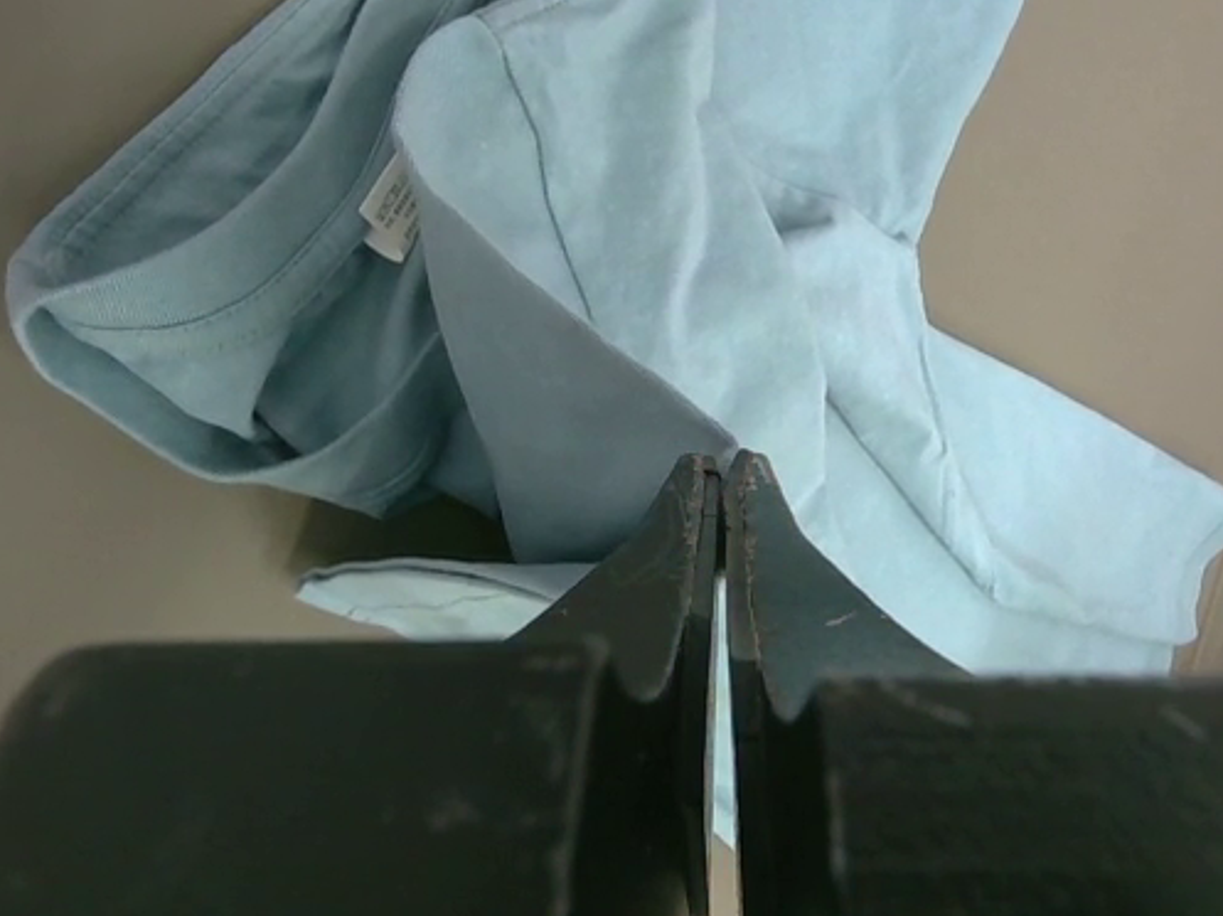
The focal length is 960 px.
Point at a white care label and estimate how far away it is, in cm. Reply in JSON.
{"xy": [390, 205], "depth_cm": 25.7}
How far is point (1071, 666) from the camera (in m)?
0.034
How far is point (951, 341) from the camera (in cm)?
43.4
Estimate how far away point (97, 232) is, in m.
0.236
